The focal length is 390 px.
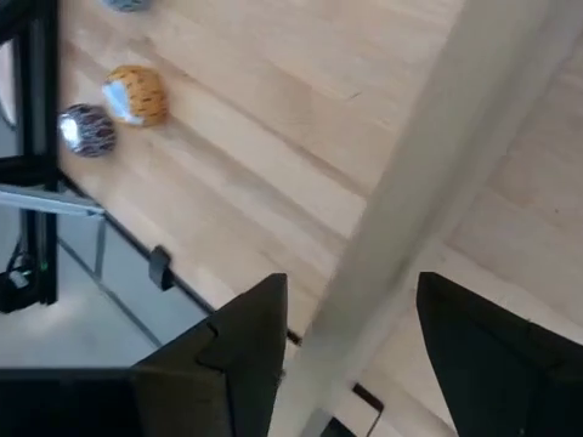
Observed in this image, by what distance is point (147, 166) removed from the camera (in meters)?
0.457

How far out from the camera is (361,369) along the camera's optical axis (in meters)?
0.356

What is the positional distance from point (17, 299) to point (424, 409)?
65.4cm

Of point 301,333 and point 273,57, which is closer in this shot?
point 273,57

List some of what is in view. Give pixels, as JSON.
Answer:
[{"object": "wooden divider", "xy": [434, 208]}]

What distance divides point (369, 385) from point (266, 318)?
1.040 ft

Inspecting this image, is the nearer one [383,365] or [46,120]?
[383,365]

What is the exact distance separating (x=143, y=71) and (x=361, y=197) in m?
0.251

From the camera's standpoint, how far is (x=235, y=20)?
32.7cm

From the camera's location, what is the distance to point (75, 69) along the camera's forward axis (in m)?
0.484

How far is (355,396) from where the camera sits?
0.371m

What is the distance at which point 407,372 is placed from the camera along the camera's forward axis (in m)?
0.327

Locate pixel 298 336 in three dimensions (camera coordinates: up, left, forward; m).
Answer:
(-0.119, -0.007, 0.395)

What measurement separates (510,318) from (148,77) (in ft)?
1.309

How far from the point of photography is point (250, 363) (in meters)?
0.071

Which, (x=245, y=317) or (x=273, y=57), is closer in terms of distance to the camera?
(x=245, y=317)

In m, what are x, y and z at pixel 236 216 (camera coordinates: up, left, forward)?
(0.002, 0.054, 0.396)

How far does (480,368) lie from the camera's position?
7.1cm
